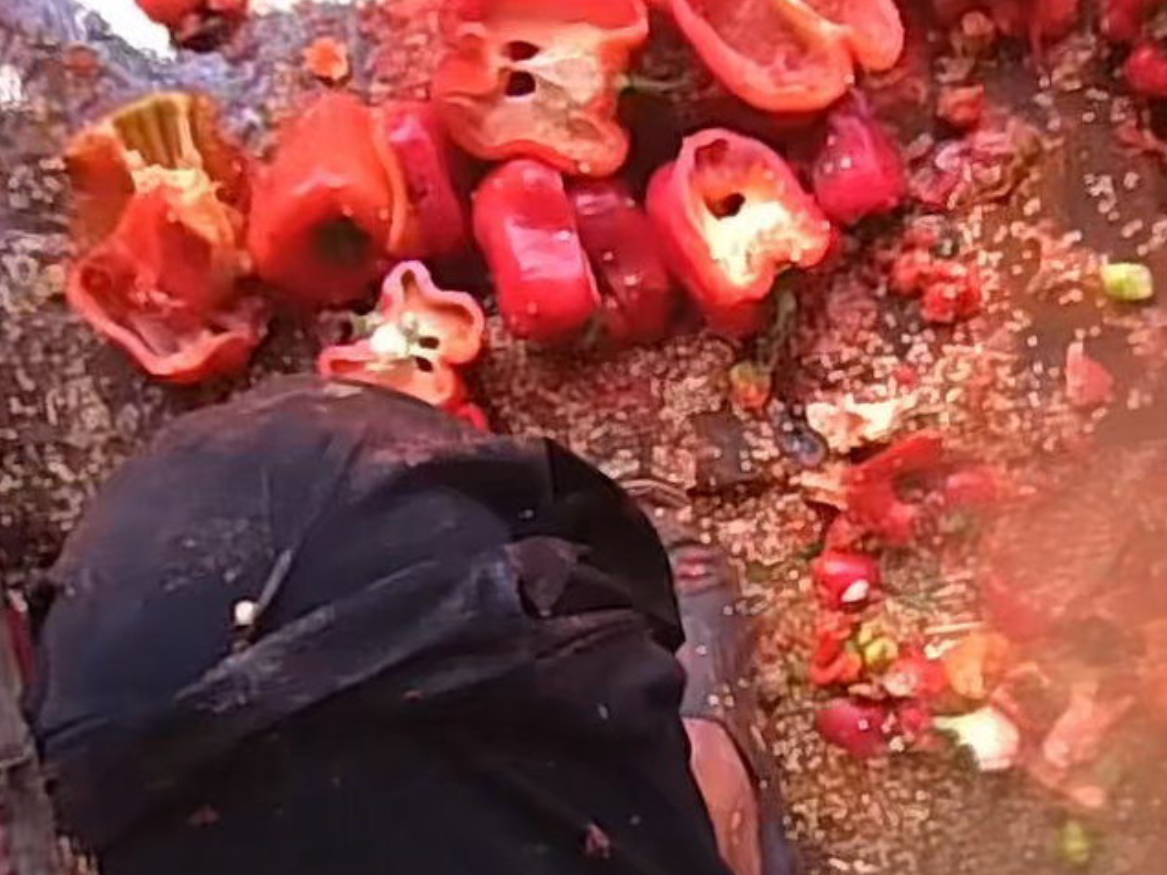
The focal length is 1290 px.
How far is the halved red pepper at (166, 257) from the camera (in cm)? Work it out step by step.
Opposite edges: (139, 98), (182, 387)
Physical size ≈ 14.5 cm
Size in pixels = √((182 - 139)² + (387 - 98)²) = 292 px
Depth = focal length × physical size / size in pixels = 1290 × 14.5 / 292 = 64.1 cm
